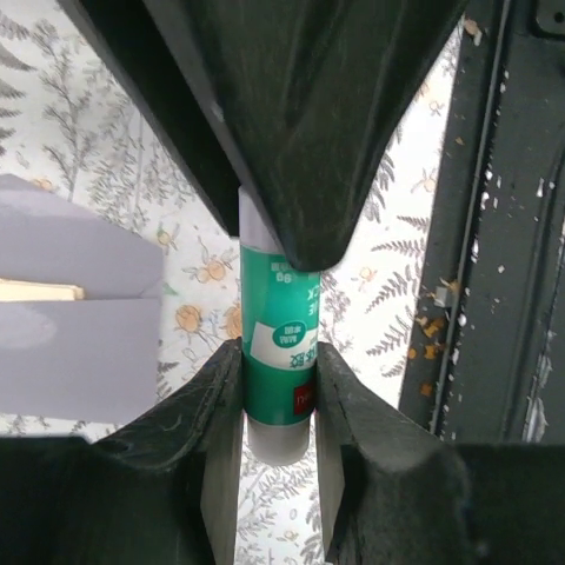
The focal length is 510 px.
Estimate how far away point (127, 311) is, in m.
0.35
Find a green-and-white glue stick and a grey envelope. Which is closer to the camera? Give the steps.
Green-and-white glue stick: at (279, 303), depth ~ 11.5 cm
Grey envelope: at (54, 359), depth ~ 35.6 cm
Compare the depths: 11.5 < 35.6
Closer: green-and-white glue stick
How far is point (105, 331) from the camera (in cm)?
35.4
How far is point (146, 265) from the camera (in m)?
0.35
